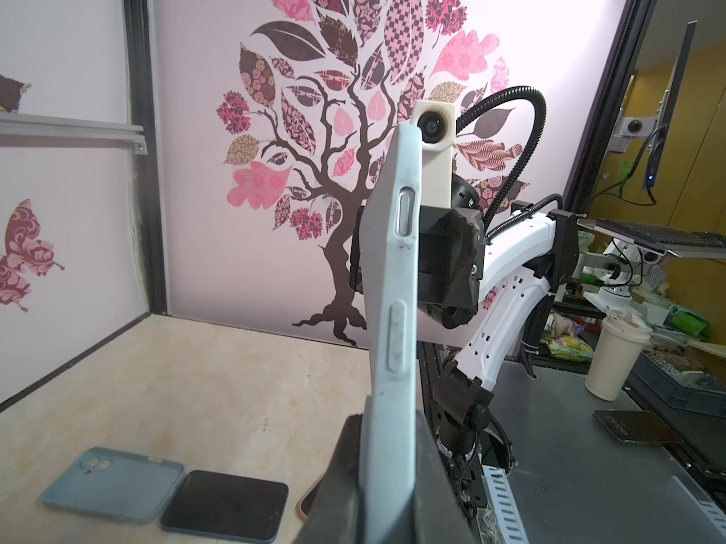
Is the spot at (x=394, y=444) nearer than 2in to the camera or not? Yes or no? no
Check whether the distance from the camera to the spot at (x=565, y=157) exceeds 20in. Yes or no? yes
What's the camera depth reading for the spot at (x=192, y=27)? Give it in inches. From where the picture was taken, the spot at (x=192, y=27) is about 27.8in away.
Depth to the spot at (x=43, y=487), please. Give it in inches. The estimated depth of the spot at (x=43, y=487) from the camera is 17.4in.
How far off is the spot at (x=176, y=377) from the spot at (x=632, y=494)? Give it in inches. In the real scene, the spot at (x=632, y=494) and the spot at (x=176, y=377) are separated by 34.0in, point to point.
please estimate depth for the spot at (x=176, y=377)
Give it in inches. Along the camera's viewing axis, the spot at (x=176, y=377) is 25.4in out.
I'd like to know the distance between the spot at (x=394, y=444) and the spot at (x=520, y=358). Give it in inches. The vector from the spot at (x=394, y=444) to the spot at (x=520, y=358) has a length of 35.6in.
